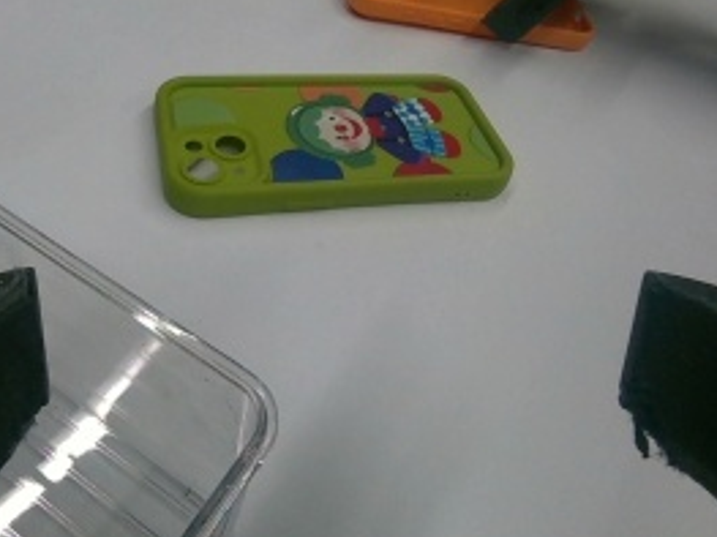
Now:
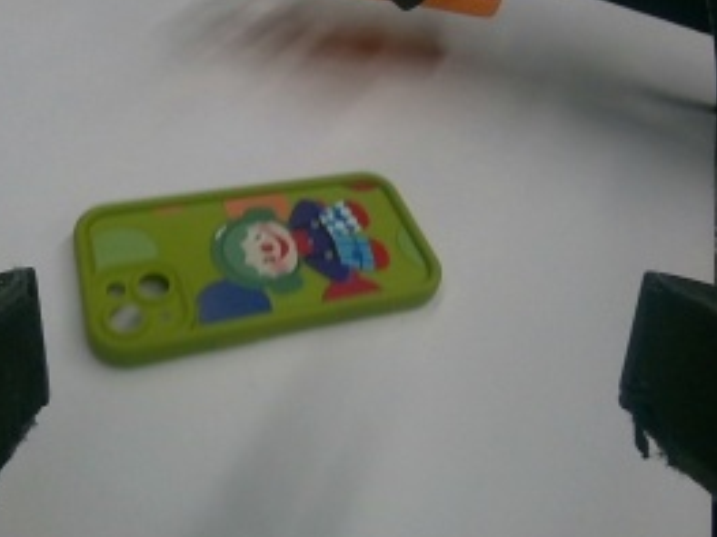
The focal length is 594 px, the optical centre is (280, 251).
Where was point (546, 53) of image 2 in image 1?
[624, 2]
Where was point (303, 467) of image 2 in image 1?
[368, 318]
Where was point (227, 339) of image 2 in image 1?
[299, 199]
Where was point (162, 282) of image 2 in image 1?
[238, 144]
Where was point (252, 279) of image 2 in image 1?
[325, 151]
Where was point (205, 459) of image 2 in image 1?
[272, 299]
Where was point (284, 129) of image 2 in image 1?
[359, 40]
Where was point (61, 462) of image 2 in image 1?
[134, 285]
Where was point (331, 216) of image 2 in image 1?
[404, 109]
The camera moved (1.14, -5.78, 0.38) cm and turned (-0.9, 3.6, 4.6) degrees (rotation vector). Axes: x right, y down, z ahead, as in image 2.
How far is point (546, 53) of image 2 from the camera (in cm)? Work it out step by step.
In image 1: (624, 2)
Lens distortion: small
Without the rotation = (624, 2) rotated by (0.9, -3.6, -4.6) degrees = (557, -25)
Shift in y = -25 - 53 = -78 px
Pixels from centre = -25 - 251 = -276 px
Depth = (focal length × move down - pixels from centre × move ahead) / shift = (594 × (-5.78) - (-276) × 0.38) / (-78) = (-3433.32 - (-104.88)) / (-78) = -3328.44 / (-78) = 42.7 cm
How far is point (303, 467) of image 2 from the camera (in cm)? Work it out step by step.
In image 1: (368, 318)
Lens distortion: small
Without the rotation = (368, 318) rotated by (0.9, -3.6, -4.6) degrees = (335, 302)
Shift in y = 302 - 467 = -165 px
Pixels from centre = 302 - 251 = 51 px
Depth = (focal length × move down - pixels from centre × move ahead) / shift = (594 × (-5.78) - 51 × 0.38) / (-165) = (-3433.32 - 19.38) / (-165) = -3452.7 / (-165) = 20.9 cm
